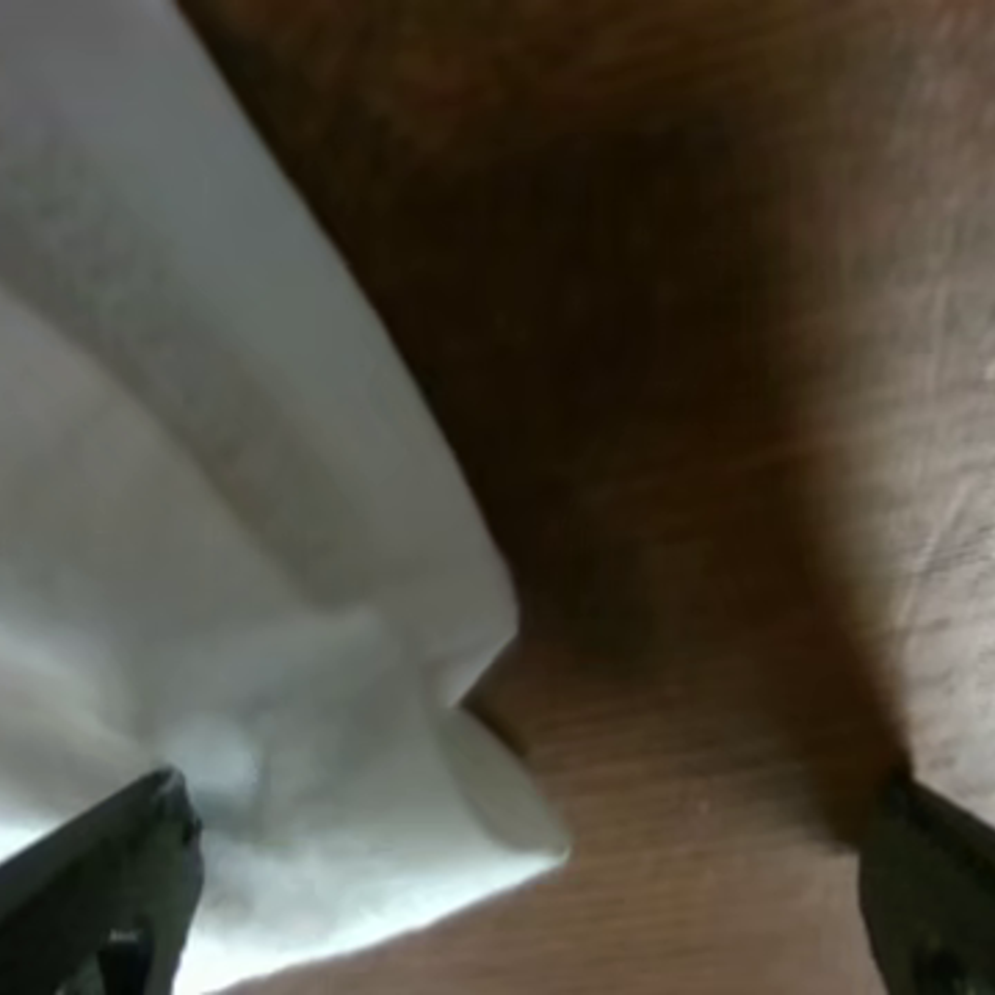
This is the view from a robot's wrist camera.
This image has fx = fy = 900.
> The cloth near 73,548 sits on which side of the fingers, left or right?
left
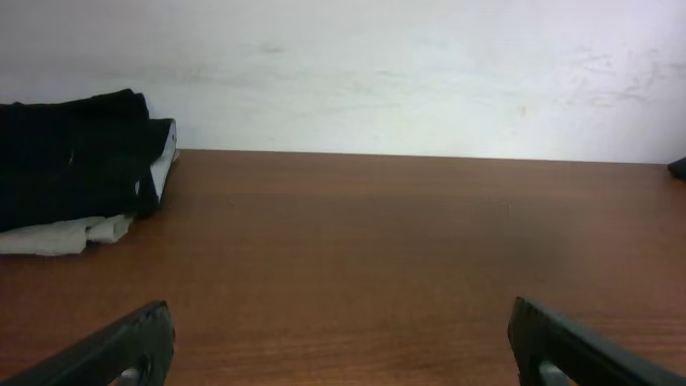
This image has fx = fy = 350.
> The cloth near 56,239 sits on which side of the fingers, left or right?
left
